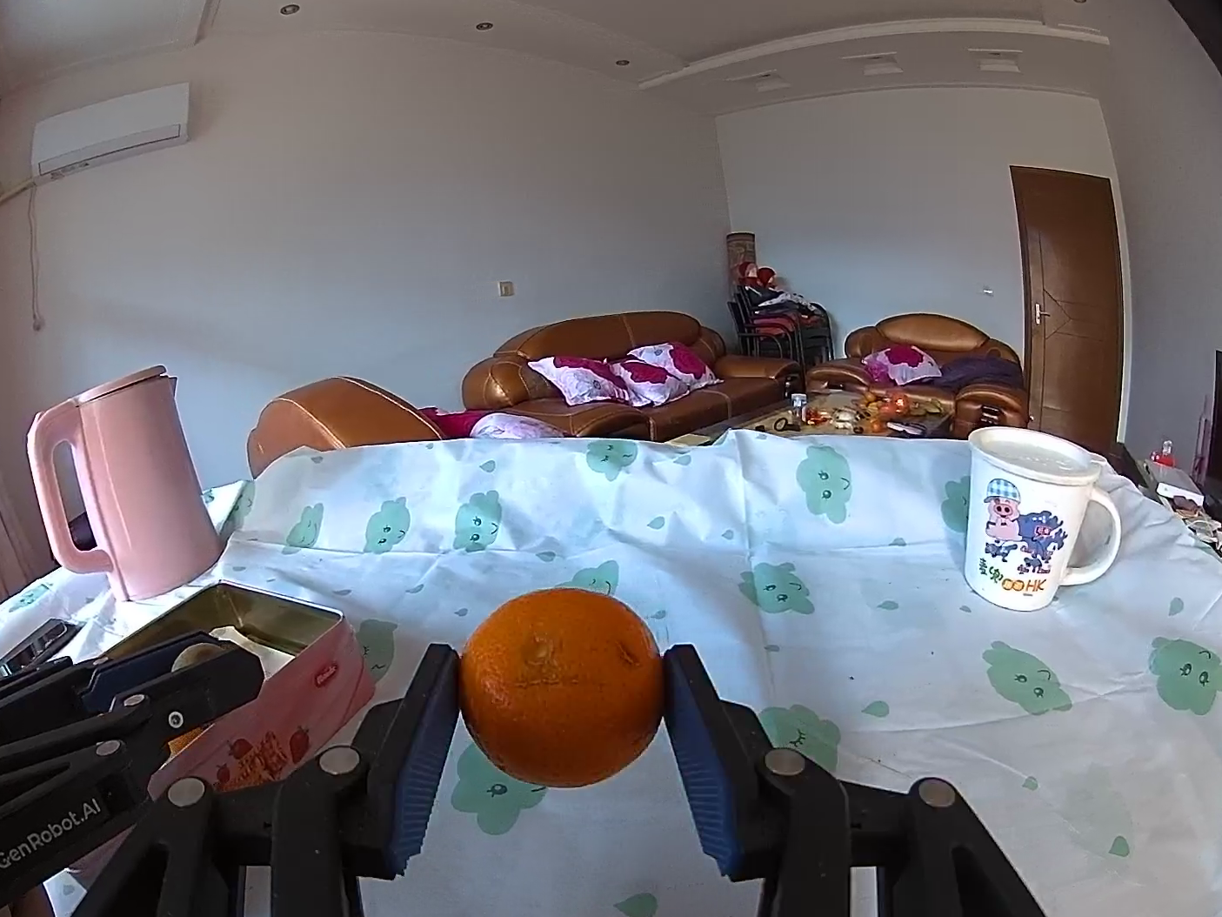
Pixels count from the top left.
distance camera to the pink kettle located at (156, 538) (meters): 0.416
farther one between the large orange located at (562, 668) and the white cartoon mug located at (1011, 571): white cartoon mug
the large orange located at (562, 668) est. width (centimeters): 4.2
